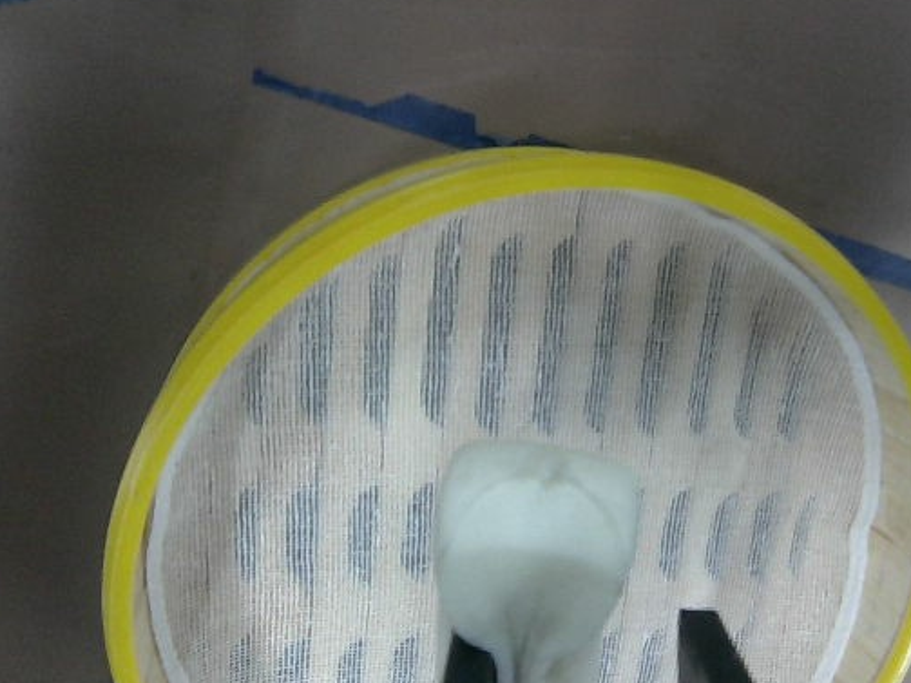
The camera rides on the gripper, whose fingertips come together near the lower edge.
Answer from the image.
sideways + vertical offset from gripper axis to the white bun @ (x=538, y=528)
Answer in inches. Left: 0.4 inches and up: 0.9 inches.
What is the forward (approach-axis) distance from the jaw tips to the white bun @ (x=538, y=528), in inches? 0.6 inches.
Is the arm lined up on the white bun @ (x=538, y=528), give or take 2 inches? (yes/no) Yes.
